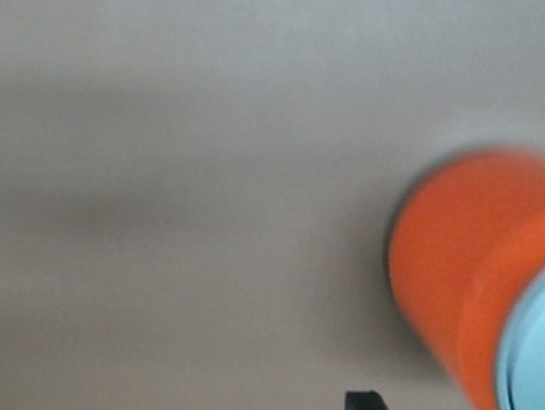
| the spot at <542, 329> camera range (millimeters) | 387 |
| range to the spot at <487, 350> (millimeters) | 398 |
| nearer item, the spot at <442, 346> vs the spot at <333, 364> | spot at <442, 346> |
| the spot at <466, 7> camera distance (millimeters) | 536 |
| 3D distance between the spot at <333, 364> and the spot at <542, 329> (millimeters) | 253 |
| camera-to-spot at <480, 16> distance (millimeters) | 539 |
| the spot at <42, 168> camera range (millimeters) | 541 |
| the spot at <42, 168> ↔ the spot at <466, 7> distance (millimeters) | 366 |
